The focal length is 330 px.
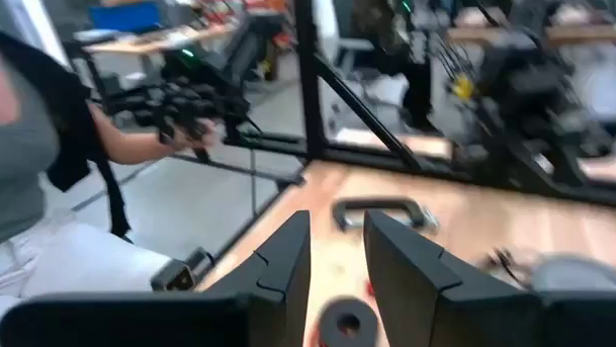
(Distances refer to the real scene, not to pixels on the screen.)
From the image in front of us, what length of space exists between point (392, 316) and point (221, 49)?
802 mm

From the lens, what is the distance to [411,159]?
2.178 ft

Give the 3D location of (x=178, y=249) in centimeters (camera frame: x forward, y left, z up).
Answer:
(168.5, 67.0, -39.2)

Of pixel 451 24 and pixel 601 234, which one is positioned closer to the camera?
pixel 601 234

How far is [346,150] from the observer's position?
0.77 metres

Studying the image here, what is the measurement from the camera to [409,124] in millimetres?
2728

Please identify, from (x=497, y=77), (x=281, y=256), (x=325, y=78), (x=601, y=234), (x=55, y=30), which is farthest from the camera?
(x=55, y=30)

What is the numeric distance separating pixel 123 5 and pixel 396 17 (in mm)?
2469

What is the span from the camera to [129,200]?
2.13 meters

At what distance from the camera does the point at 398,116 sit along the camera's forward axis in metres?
2.90

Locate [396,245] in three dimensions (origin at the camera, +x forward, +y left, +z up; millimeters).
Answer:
(77, -21, -17)

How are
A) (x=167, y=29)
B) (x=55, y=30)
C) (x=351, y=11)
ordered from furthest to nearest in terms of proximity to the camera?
(x=55, y=30) → (x=167, y=29) → (x=351, y=11)

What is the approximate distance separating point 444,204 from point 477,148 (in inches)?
7.75

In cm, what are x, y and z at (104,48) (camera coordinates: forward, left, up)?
(279.6, 177.2, 109.3)

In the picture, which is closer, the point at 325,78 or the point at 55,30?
the point at 325,78

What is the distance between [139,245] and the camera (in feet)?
5.72

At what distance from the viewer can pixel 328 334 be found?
35.3 cm

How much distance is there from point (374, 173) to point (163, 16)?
3.66 m

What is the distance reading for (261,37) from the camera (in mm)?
836

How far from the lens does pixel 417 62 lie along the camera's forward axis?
7.429 ft

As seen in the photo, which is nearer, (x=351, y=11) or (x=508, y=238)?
(x=508, y=238)

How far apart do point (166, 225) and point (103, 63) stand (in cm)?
235.7

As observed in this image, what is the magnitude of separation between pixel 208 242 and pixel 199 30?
2.32 metres
